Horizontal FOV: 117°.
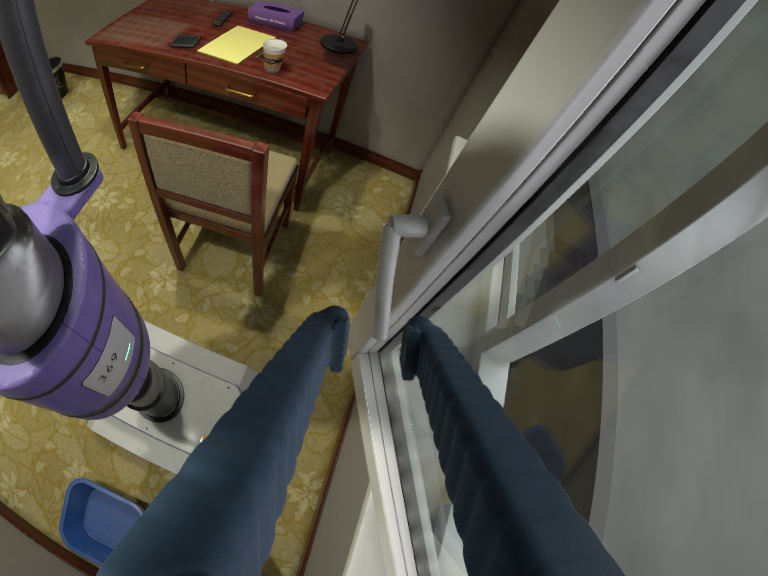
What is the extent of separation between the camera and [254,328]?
156.3 cm

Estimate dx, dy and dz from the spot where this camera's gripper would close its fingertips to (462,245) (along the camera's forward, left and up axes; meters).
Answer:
(0.031, -0.078, 0.082)

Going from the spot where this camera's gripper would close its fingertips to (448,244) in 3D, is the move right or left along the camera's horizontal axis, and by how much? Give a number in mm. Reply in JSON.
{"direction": "right", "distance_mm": 65}

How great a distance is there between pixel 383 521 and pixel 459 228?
49.0cm

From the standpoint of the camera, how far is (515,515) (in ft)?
0.239

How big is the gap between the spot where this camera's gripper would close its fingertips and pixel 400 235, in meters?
0.102

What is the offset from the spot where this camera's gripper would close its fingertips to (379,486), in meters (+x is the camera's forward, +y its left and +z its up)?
(0.247, 0.000, -0.276)

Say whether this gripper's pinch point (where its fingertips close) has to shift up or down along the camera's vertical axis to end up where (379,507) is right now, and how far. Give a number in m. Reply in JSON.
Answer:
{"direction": "down", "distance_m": 0.320}

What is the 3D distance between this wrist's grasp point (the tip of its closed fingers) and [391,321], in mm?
203

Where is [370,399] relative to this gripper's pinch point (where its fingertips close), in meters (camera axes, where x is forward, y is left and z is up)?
(0.305, 0.015, -0.142)

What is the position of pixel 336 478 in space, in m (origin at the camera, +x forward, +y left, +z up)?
(1.234, 0.172, -0.691)

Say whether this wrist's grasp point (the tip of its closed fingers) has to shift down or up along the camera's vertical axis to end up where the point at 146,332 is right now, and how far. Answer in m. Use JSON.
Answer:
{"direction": "down", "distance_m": 0.049}

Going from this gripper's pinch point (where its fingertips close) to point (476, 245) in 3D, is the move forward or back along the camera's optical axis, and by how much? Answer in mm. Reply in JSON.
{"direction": "forward", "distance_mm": 35}

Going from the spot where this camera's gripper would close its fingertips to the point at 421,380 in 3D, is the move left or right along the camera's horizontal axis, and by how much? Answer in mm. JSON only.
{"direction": "right", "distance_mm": 32}

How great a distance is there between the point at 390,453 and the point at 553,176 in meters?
0.495

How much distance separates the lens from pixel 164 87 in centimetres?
181.8

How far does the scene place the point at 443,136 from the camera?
1.828 m

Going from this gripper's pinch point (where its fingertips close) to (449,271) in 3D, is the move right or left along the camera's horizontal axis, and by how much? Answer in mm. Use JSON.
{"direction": "right", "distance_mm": 74}

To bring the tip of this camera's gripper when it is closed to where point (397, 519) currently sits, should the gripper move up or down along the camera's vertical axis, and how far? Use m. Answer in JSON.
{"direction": "down", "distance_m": 0.332}

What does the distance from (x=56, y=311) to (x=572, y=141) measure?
0.573m
